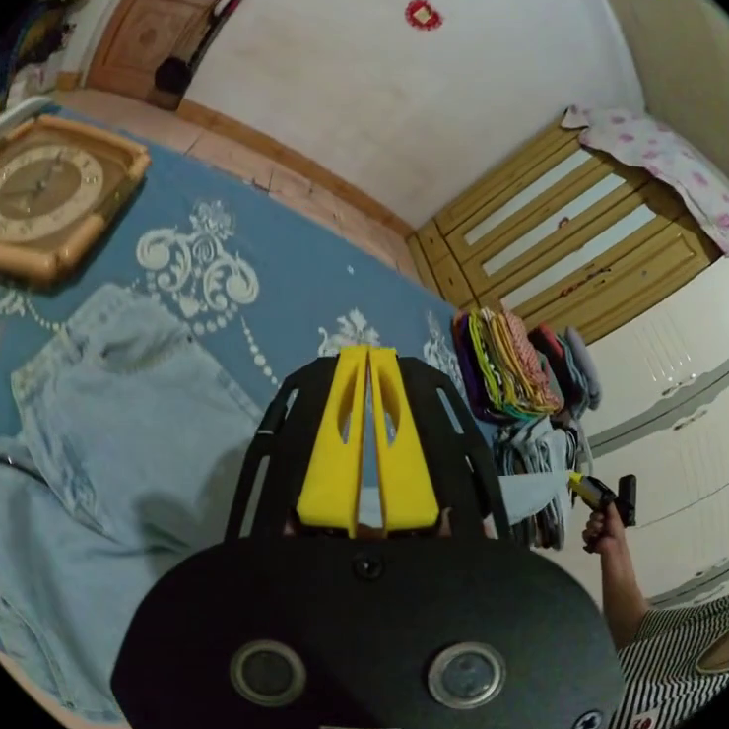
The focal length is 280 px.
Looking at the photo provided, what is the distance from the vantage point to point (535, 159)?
2002 mm

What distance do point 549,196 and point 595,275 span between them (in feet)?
3.027

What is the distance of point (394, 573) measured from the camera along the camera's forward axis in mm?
47

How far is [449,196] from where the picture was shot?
2.727 metres

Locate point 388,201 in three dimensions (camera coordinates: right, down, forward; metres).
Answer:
(0.262, -1.792, 2.742)

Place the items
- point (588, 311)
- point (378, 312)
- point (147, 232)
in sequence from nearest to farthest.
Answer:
point (147, 232), point (378, 312), point (588, 311)

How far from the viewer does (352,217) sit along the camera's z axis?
2.556m

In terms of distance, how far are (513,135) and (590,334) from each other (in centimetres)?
218.8

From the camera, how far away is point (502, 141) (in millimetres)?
2085

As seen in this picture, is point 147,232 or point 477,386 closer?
point 147,232

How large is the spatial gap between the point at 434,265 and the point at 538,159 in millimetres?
1622

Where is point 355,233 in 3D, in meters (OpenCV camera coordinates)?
(-0.090, -1.227, 2.444)

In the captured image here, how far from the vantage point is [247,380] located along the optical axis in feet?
1.594

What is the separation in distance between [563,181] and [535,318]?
139.0 centimetres

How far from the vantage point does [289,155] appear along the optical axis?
2.061 m

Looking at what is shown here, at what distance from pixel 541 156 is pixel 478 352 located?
8.444 feet

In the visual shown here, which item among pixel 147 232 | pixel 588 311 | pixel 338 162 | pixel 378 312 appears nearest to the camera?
pixel 147 232

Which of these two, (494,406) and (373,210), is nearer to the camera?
(494,406)

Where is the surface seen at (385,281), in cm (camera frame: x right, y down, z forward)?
(7.8, -30.6, 99.1)

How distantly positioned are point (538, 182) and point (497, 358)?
2.286 metres

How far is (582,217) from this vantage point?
1683 millimetres

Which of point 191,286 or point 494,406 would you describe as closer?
point 191,286

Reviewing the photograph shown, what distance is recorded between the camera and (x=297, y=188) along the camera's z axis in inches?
83.28
